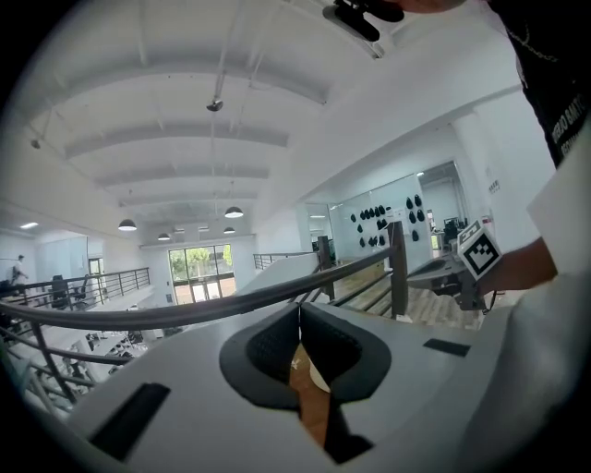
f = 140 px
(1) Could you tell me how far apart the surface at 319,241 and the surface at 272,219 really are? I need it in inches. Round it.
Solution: 103 in.
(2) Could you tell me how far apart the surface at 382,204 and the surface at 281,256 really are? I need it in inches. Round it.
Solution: 128 in.
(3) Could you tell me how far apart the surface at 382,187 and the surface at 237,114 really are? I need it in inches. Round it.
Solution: 140 in.
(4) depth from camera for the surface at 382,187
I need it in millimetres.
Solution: 3046 mm.
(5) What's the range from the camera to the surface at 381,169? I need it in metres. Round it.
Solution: 2.38 m.
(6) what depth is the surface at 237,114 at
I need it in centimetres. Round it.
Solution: 198 cm.
